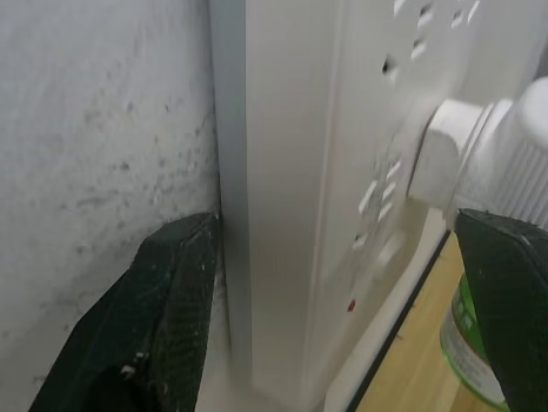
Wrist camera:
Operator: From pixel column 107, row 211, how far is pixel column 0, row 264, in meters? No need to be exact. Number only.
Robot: 0.02
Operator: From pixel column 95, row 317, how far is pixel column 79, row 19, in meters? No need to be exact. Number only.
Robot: 0.04
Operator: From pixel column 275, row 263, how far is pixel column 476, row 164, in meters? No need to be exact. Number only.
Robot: 0.05
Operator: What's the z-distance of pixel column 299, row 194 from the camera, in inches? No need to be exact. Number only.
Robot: 3
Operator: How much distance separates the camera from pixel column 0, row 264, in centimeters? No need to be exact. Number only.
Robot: 7
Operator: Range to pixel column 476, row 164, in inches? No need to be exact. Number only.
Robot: 4
